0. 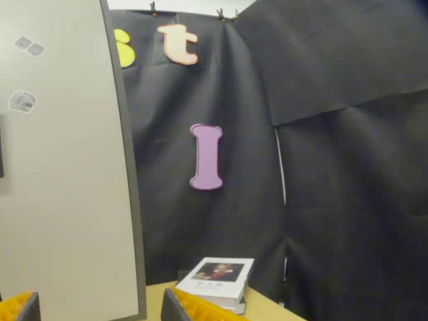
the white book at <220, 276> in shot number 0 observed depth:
58cm
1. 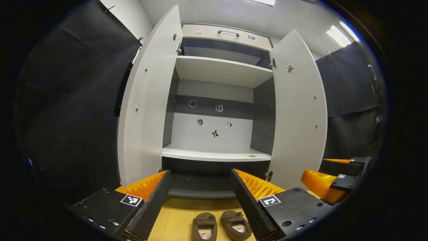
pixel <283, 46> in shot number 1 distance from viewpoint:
45cm
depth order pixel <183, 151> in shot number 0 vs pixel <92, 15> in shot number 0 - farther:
pixel <183, 151> in shot number 0
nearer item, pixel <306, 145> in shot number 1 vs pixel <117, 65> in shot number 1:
pixel <306, 145> in shot number 1
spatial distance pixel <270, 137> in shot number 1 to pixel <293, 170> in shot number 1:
26cm
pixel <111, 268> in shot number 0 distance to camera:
35cm
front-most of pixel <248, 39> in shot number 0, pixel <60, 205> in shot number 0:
pixel <60, 205> in shot number 0
